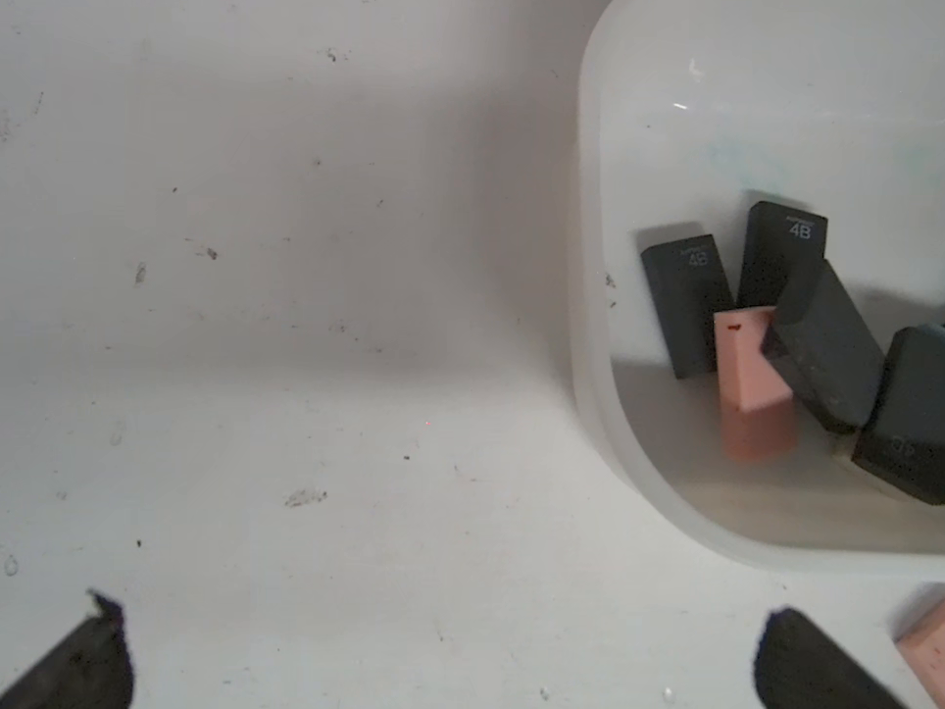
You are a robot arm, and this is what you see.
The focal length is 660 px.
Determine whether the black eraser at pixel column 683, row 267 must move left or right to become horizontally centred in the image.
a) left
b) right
a
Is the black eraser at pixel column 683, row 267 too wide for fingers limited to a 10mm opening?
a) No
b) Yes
b
